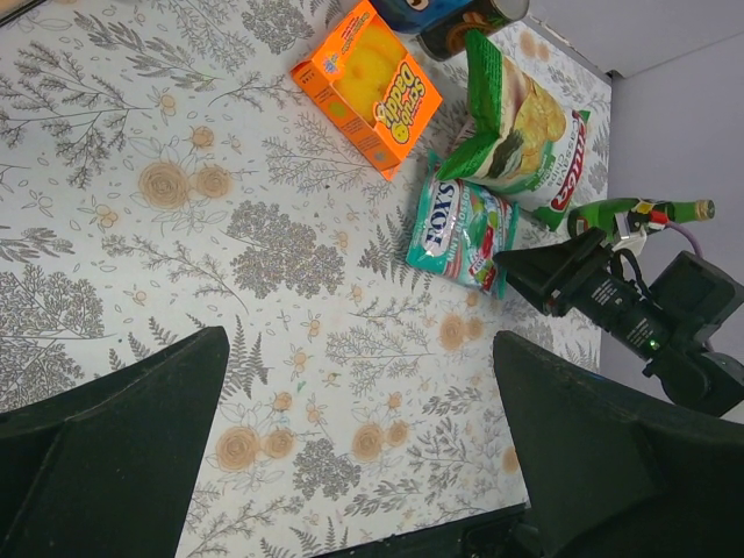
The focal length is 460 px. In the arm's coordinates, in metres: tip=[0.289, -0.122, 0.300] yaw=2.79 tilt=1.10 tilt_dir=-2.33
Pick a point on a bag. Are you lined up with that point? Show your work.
Bag: pixel (466, 226)
Where the gripper would land if lowered straight down: (152, 325)
Gap right in the image ≈ 0.340 m
Gap up in the image ≈ 0.119 m
Image right, in the arm's axes = (cos(yaw), sin(yaw)) = (cos(2.79), sin(2.79)) = (-0.939, 0.344)
Image up, in the arm's axes = (-sin(yaw), cos(yaw)) = (-0.344, -0.939)
Move = gap right × image right + gap up × image up = 0.340 × (-0.939, 0.344) + 0.119 × (-0.344, -0.939) = (-0.360, 0.005) m
New position = tip + move = (0.289, -0.122) + (-0.360, 0.005) = (-0.071, -0.117) m
Length of the move = √((-0.360)² + 0.005²) = 0.360 m
Lined up (within 0.02 m)? 0.360 ≥ 0.02, so no
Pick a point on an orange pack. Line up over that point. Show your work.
Orange pack: pixel (384, 113)
Where the gripper would land if lowered straight down: (152, 325)
Gap right in the image ≈ 0.197 m
Gap up in the image ≈ 0.215 m
Image right, in the arm's axes = (cos(yaw), sin(yaw)) = (cos(2.79), sin(2.79)) = (-0.939, 0.344)
Image up, in the arm's axes = (-sin(yaw), cos(yaw)) = (-0.344, -0.939)
Move = gap right × image right + gap up × image up = 0.197 × (-0.939, 0.344) + 0.215 × (-0.344, -0.939) = (-0.259, -0.134) m
New position = tip + move = (0.289, -0.122) + (-0.259, -0.134) = (0.030, -0.256) m
Length of the move = √((-0.259)² + (-0.134)²) = 0.292 m
Lined up before moving (within 0.02 m)? 0.292 ≥ 0.02, so no
